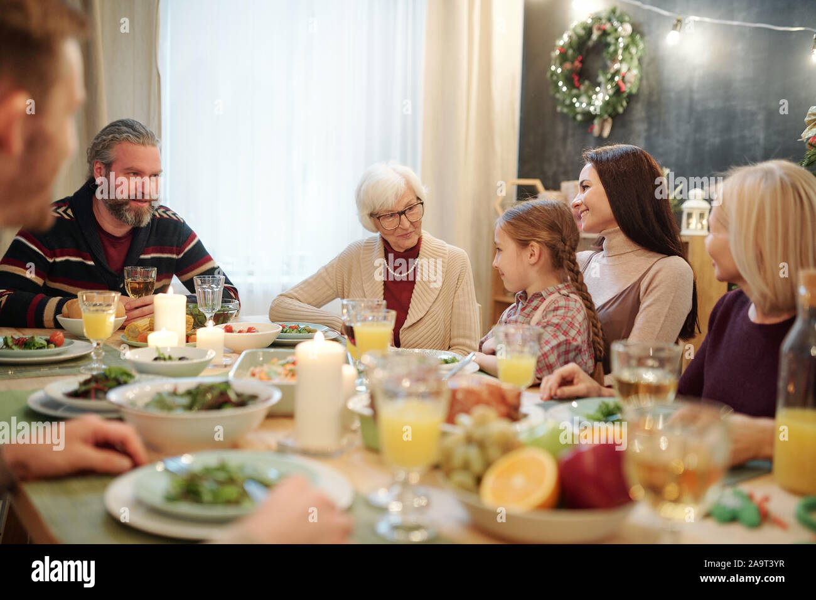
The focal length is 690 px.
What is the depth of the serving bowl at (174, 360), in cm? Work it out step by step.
Edges: (124, 357), (213, 357)
True size ≈ 21.1 cm
Size in the image = 213 - 124 = 89 px
Distance from the camera = focal length * true size / size in the image = 690 * 21.1 / 89 = 163.6 cm
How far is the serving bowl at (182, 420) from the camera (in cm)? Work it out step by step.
Edges: (107, 400), (281, 394)
True size ≈ 29.5 cm
Size in the image = sqrt((281 - 107)^2 + (400 - 394)^2) = 174 px
Distance from the camera = focal length * true size / size in the image = 690 * 29.5 / 174 = 117.0 cm
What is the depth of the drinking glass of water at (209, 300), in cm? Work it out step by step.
Edges: (209, 275), (209, 325)
True size ≈ 16.7 cm
Size in the image = 325 - 275 = 50 px
Distance from the camera = focal length * true size / size in the image = 690 * 16.7 / 50 = 230.5 cm
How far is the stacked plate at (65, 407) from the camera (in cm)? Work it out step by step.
Edges: (27, 405), (166, 378)
True size ≈ 28.9 cm
Size in the image = sqrt((166 - 27)^2 + (405 - 378)^2) = 142 px
Distance from the camera = focal length * true size / size in the image = 690 * 28.9 / 142 = 140.4 cm
